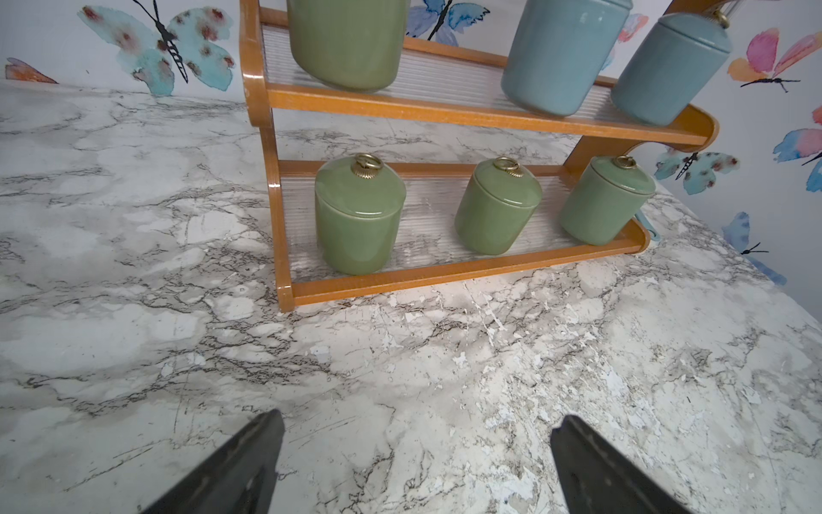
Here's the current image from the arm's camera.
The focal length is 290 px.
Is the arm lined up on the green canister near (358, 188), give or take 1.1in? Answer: No
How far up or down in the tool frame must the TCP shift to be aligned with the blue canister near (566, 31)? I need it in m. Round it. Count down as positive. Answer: -0.13
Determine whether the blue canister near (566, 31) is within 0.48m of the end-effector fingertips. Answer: Yes
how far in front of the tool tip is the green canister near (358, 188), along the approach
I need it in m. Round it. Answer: 0.16
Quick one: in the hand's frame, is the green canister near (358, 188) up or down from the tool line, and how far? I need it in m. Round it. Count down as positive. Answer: -0.04
